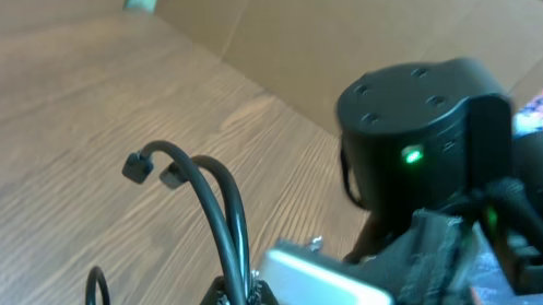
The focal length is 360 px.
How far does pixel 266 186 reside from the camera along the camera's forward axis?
622 millimetres

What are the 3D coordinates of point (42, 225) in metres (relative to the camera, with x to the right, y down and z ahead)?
(-0.259, 0.082, 0.377)

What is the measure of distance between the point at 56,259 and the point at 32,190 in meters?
0.10

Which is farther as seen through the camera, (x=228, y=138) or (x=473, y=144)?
(x=228, y=138)

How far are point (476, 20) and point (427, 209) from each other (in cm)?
64.9

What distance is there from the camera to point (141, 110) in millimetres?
603

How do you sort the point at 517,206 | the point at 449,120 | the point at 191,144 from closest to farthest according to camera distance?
the point at 449,120, the point at 517,206, the point at 191,144

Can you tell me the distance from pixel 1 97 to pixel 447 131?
56.1 centimetres

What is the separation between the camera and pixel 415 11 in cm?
71.1

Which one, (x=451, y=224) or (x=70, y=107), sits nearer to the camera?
(x=451, y=224)

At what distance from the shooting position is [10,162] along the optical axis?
0.41 m

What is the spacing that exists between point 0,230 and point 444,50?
77.7 cm

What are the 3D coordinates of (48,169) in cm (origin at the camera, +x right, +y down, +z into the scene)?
(-28.5, 2.2, 43.2)

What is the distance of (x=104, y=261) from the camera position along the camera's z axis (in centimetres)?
38.3

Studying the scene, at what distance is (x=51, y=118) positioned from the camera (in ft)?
1.62

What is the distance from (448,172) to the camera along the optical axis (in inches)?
6.50

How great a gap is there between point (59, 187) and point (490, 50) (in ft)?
2.50

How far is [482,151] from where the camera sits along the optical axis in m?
0.16

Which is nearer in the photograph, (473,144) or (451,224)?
(451,224)

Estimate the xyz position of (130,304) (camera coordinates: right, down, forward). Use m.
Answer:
(-0.152, 0.164, 0.365)

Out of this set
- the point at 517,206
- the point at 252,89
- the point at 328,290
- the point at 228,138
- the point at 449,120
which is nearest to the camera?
the point at 328,290

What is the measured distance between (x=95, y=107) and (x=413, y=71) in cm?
51.6

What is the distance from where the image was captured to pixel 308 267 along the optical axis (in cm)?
11.0
